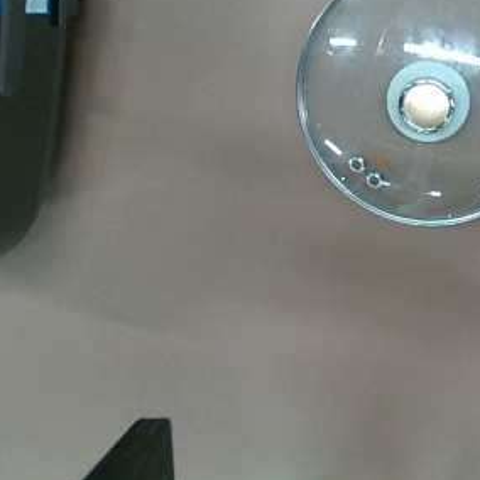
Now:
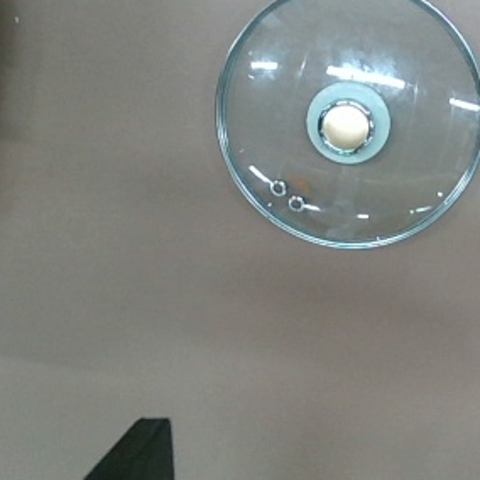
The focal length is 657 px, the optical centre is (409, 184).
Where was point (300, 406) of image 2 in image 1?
[371, 377]
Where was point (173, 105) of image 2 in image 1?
[255, 81]
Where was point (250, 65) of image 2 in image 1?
[330, 41]
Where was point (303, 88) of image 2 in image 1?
[383, 66]
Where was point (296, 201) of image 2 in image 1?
[374, 178]
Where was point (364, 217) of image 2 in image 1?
[436, 194]
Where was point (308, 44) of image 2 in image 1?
[389, 22]
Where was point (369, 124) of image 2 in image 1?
[449, 102]
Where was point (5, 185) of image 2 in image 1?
[98, 155]
